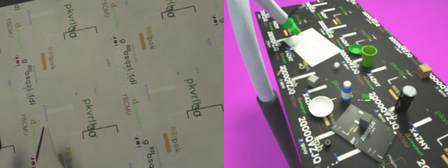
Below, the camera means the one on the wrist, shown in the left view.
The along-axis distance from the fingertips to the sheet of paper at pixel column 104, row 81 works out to 4 centimeters.
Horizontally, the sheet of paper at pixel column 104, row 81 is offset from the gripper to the right.
